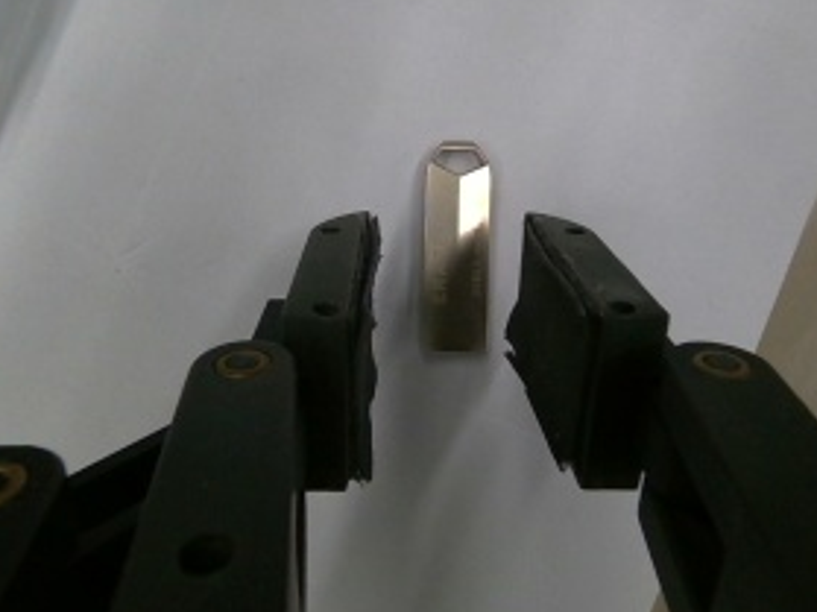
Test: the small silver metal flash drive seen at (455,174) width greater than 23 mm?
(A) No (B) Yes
A

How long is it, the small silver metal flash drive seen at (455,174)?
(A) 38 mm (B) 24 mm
A

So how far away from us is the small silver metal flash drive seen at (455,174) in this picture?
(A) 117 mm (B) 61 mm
A

